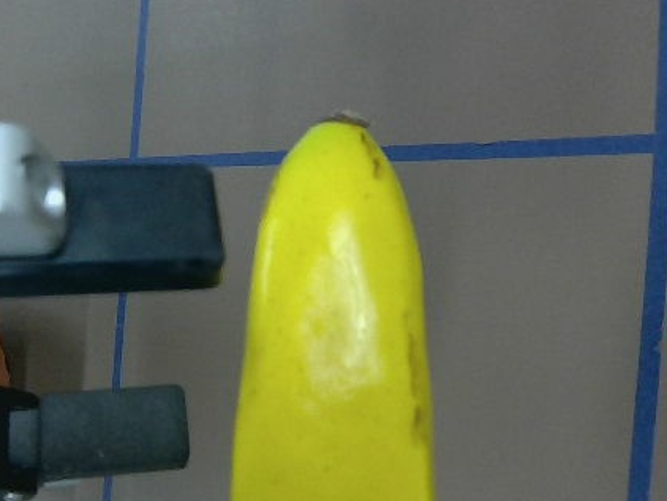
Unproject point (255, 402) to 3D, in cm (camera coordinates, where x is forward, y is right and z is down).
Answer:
(13.3, -1.4, 2.8)

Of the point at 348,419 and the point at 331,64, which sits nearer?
the point at 348,419

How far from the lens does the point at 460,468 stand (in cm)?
43.2

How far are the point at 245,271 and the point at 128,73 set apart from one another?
0.218m

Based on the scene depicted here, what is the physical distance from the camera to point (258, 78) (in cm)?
53.6

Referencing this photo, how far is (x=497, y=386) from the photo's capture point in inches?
16.69

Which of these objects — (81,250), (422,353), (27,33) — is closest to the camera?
(81,250)

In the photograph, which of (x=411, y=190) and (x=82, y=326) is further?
(x=82, y=326)

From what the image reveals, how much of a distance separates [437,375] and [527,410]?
0.184ft

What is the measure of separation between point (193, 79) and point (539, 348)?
334 mm

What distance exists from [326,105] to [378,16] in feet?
0.216

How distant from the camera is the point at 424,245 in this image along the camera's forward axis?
1.493ft

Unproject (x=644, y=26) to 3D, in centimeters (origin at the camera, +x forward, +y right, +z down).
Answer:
(39.6, 16.0, -11.6)

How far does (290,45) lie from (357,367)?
0.430m

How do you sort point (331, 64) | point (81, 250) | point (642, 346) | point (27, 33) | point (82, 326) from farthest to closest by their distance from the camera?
point (27, 33)
point (82, 326)
point (331, 64)
point (642, 346)
point (81, 250)

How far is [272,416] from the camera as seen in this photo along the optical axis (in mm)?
130

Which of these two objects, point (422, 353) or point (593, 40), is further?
point (593, 40)

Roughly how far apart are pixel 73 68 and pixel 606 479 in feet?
1.795

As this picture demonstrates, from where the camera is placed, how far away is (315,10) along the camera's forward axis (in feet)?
1.679

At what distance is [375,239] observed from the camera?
0.435ft

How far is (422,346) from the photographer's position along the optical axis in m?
0.133

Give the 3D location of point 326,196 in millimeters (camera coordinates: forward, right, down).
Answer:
(136, -1, -10)

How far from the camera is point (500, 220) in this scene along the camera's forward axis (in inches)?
16.92
